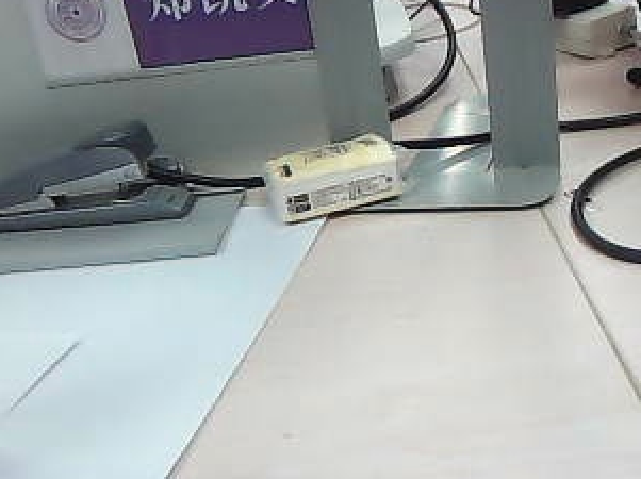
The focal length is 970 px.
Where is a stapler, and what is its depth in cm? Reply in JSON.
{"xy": [96, 184], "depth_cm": 61.6}
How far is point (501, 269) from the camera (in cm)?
51.2
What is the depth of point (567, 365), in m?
0.42
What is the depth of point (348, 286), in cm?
51.4
